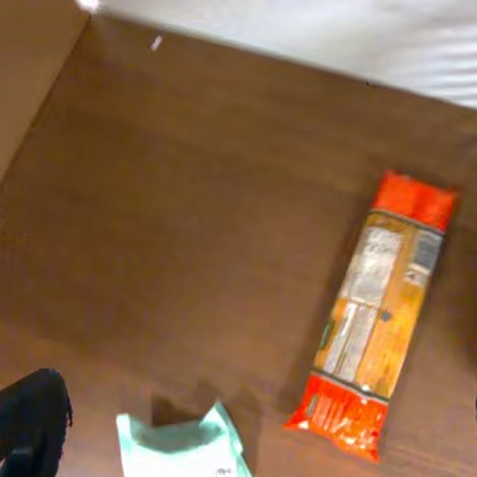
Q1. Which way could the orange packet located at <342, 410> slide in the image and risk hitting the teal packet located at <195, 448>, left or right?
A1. left

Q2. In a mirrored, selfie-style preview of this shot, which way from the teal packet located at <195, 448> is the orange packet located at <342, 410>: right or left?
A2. left

